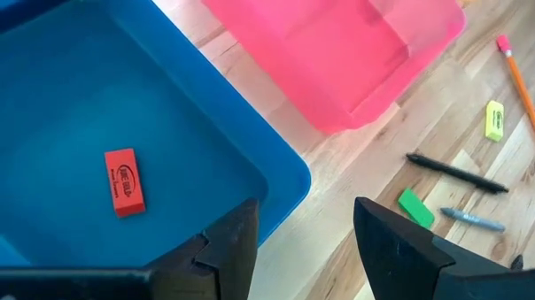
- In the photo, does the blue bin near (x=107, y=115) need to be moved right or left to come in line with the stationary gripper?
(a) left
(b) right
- b
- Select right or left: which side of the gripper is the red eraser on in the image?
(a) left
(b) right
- a
